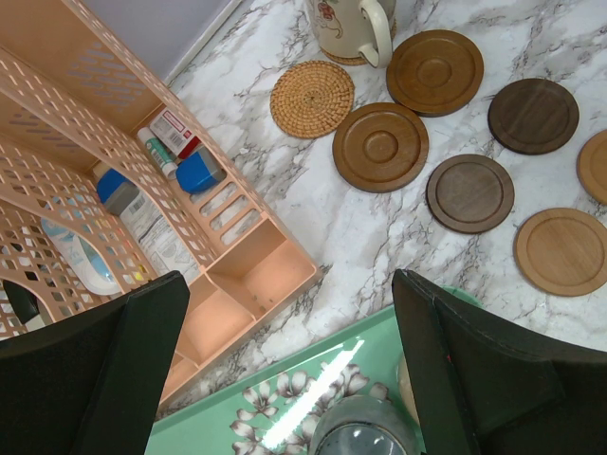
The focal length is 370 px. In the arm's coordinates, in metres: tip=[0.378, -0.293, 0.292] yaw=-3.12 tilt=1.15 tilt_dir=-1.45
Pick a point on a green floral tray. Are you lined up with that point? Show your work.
Green floral tray: pixel (266, 414)
Going straight down, the gripper lands at: (352, 312)
Gap right in the image ~ -0.096 m
Gap up in the image ~ -0.107 m
Image right, in the arm's axes = (cos(yaw), sin(yaw)) = (cos(-3.12), sin(-3.12)) = (-1.000, -0.022)
Image up, in the arm's axes = (-sin(yaw), cos(yaw)) = (0.022, -1.000)
Move = gap right * image right + gap up * image up = -0.096 * (-1.000, -0.022) + (-0.107) * (0.022, -1.000) = (0.094, 0.109) m
New position = tip + move = (0.378, -0.293) + (0.094, 0.109) = (0.472, -0.184) m
Length of the move = sqrt(0.094**2 + 0.109**2) = 0.144 m
Lined up (within 0.02 m)? 0.144 >= 0.02, so no
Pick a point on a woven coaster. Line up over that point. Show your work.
Woven coaster: pixel (313, 95)
Going straight down, the gripper lands at: (352, 312)
Gap right in the image ~ -0.038 m
Gap up in the image ~ 0.266 m
Image right, in the arm's axes = (cos(yaw), sin(yaw)) = (cos(-3.12), sin(-3.12)) = (-1.000, -0.022)
Image up, in the arm's axes = (-sin(yaw), cos(yaw)) = (0.022, -1.000)
Move = gap right * image right + gap up * image up = -0.038 * (-1.000, -0.022) + 0.266 * (0.022, -1.000) = (0.044, -0.265) m
New position = tip + move = (0.378, -0.293) + (0.044, -0.265) = (0.422, -0.558) m
Length of the move = sqrt(0.044**2 + (-0.265)**2) = 0.269 m
Already lined up (within 0.02 m)? 0.269 >= 0.02, so no
